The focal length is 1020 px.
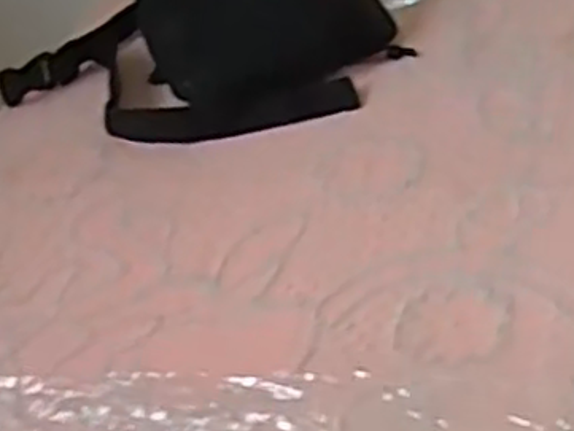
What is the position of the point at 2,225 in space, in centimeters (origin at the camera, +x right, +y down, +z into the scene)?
(-16.3, 0.4, 60.2)

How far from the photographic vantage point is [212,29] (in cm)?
71.9

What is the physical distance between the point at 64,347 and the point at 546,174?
276mm

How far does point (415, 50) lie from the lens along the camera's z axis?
70.3 cm

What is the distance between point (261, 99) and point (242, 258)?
148 mm

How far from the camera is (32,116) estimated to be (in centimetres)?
69.8

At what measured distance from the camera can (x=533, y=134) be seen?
0.605m

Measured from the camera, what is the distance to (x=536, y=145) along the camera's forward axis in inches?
23.46

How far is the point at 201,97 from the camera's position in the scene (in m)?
0.664

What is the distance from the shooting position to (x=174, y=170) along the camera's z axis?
0.625 meters

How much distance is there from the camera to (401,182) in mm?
585

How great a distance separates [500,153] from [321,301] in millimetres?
155

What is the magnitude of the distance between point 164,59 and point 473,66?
0.209 meters

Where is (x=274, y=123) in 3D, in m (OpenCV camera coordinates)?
(-0.008, -0.059, 0.652)

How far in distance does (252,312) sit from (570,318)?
0.155 metres

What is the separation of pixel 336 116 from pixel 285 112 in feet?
0.111

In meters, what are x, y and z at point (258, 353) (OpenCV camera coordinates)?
(-0.013, 0.065, 0.493)

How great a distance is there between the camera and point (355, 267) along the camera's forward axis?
53.3cm
